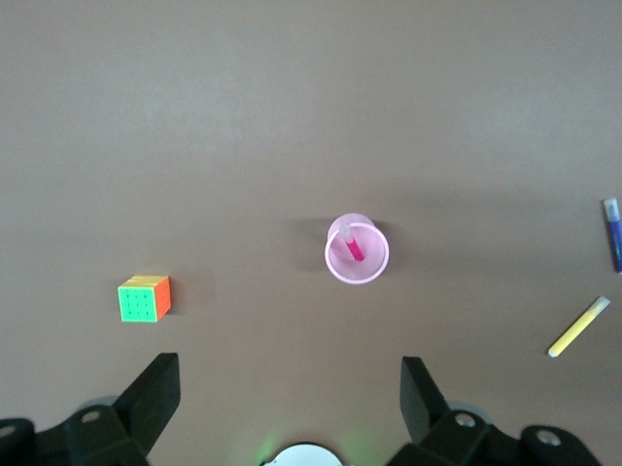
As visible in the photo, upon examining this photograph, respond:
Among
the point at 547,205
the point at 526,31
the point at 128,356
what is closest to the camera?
the point at 526,31

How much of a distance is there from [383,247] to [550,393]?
450 millimetres

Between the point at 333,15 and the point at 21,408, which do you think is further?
the point at 21,408

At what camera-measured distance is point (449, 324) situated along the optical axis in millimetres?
656

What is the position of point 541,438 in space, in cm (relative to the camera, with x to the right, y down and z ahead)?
(5.8, 5.2, 9.6)

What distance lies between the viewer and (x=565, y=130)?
0.576 metres

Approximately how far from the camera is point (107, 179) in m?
0.619

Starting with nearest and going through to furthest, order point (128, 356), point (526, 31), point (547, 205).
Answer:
point (526, 31) → point (547, 205) → point (128, 356)

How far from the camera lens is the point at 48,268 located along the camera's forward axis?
0.657 metres

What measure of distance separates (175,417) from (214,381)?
0.381 feet

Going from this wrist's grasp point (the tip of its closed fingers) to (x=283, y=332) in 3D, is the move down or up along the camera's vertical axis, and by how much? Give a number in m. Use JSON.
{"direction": "down", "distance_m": 0.108}

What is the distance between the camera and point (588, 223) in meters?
0.609

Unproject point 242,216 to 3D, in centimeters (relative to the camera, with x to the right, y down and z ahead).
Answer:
(-11.8, -3.5, 62.5)

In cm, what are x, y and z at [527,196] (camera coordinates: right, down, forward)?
(34.4, -6.5, 60.2)

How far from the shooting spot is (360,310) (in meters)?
0.656

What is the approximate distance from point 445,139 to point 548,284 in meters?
0.307

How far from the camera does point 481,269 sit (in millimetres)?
632

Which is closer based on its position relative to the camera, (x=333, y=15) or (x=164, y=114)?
(x=333, y=15)

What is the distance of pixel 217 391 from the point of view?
70.3cm

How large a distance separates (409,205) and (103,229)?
516 mm

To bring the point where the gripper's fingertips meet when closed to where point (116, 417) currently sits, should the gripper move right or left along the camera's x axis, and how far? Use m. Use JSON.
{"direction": "left", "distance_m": 0.046}

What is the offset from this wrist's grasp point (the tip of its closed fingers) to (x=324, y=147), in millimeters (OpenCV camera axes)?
(27, -205, 431)

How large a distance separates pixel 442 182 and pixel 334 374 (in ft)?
1.271

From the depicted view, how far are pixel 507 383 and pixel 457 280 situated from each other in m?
0.226

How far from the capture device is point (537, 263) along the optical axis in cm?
62.7

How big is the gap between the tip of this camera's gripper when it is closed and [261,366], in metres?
0.558

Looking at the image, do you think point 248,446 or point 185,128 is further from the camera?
point 248,446
